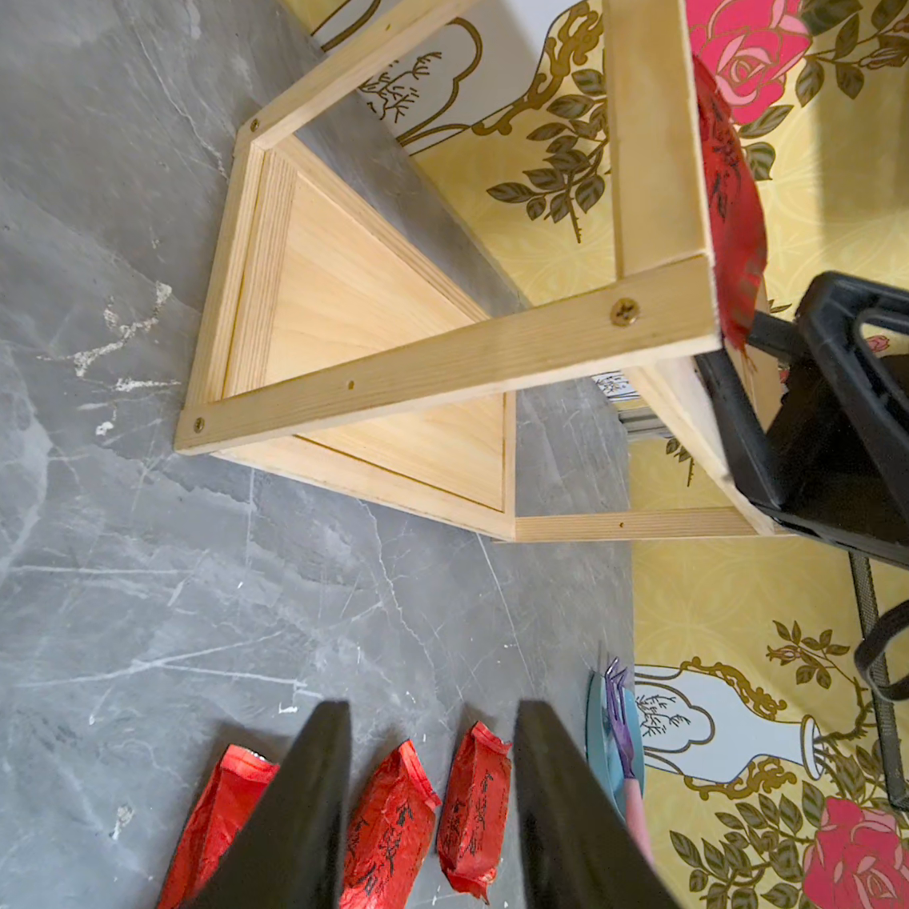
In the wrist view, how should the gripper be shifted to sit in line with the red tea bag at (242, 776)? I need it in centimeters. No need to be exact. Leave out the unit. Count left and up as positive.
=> 9, -16
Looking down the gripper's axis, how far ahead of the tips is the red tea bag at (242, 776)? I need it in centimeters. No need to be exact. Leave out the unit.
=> 9
